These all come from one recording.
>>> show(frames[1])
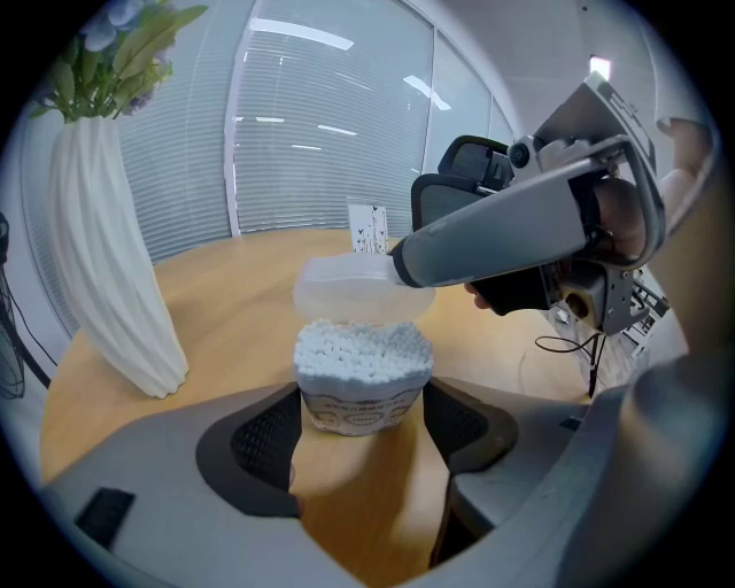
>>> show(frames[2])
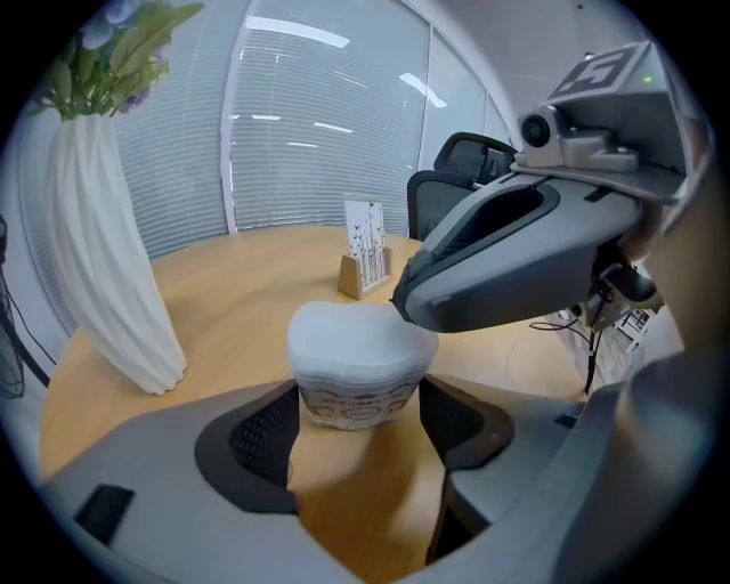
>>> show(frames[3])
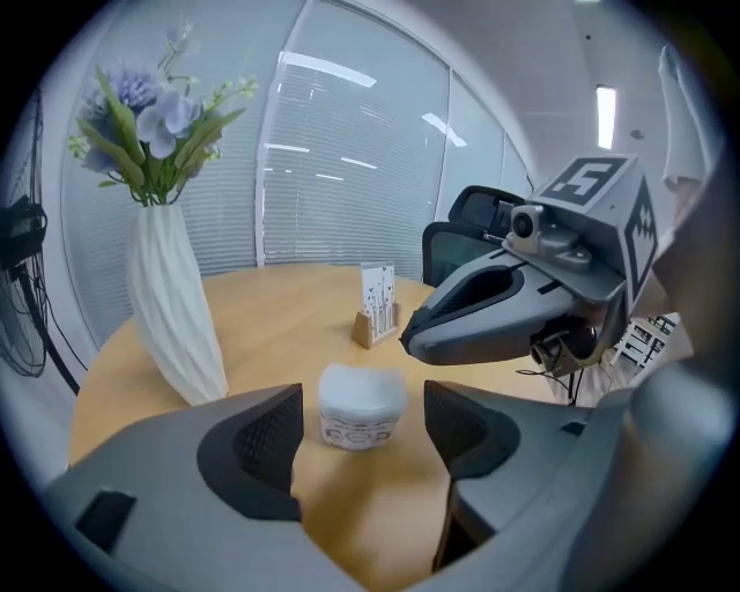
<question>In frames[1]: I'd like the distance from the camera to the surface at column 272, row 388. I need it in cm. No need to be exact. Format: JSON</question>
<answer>{"answer_cm": 7}</answer>
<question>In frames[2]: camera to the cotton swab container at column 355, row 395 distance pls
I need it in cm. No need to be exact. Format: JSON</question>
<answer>{"answer_cm": 7}</answer>
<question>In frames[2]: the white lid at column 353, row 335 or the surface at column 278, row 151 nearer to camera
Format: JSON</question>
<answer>{"answer": "white lid at column 353, row 335"}</answer>
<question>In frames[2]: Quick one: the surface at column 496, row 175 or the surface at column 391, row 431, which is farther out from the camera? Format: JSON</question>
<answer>{"answer": "surface at column 496, row 175"}</answer>
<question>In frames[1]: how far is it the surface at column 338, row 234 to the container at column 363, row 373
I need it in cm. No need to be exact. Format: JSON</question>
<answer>{"answer_cm": 67}</answer>
